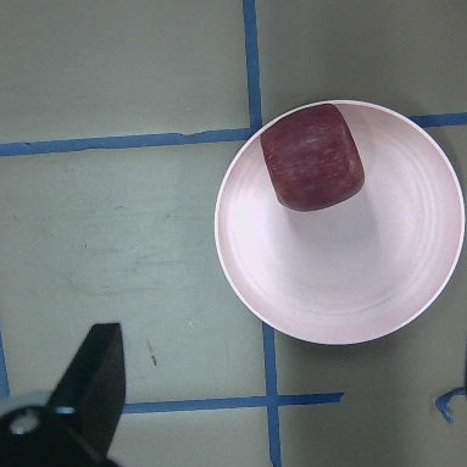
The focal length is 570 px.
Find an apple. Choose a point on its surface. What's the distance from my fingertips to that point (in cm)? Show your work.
Where the fingertips would meet: at (293, 336), depth ≈ 15.9 cm
Apple: at (311, 156), depth ≈ 38.7 cm
Forward = object depth - fingertip depth = 38.7 - 15.9 = 22.8 cm
Right of the fingertips ≈ 2.8 cm
Down from the fingertips ≈ -6.7 cm
Distance = √(forward² + right² + down²) = √(22.8² + 2.8² + (-6.7)²) = 23.9 cm
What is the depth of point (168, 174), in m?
0.47
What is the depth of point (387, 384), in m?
0.50
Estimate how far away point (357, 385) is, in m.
0.51
